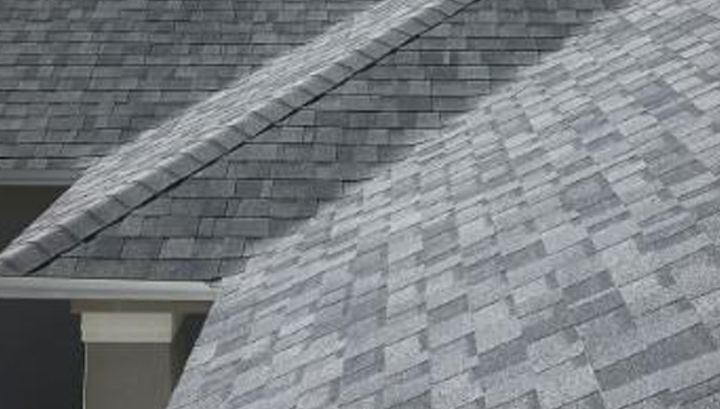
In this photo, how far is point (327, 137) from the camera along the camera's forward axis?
30.3ft

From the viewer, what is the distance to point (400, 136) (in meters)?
9.33

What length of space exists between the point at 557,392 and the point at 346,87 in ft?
18.0

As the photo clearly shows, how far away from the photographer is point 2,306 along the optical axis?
452 inches

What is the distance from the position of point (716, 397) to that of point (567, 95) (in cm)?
493

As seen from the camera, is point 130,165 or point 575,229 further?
point 130,165

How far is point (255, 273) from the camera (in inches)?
315

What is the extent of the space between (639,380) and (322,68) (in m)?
6.27

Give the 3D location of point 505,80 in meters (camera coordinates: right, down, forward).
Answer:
(1.12, -0.96, 9.91)

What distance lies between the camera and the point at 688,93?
7399 millimetres

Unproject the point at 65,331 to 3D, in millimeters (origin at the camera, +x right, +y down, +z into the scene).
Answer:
(-2593, 1118, 11455)

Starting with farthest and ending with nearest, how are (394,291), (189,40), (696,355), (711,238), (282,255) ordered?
1. (189,40)
2. (282,255)
3. (394,291)
4. (711,238)
5. (696,355)

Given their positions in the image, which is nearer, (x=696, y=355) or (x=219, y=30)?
(x=696, y=355)

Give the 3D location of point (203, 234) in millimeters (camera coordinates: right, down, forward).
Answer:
(-1018, 191, 8447)

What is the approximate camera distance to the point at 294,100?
381 inches

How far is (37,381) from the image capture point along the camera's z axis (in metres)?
11.5

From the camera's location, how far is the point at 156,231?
333 inches

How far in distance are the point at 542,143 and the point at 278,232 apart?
6.02 feet

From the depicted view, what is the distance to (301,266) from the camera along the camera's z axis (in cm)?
767

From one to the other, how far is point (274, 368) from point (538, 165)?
6.99 ft

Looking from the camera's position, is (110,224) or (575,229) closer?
(575,229)

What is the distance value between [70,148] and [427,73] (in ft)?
10.8

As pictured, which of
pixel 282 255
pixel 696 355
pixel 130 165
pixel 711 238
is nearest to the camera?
pixel 696 355
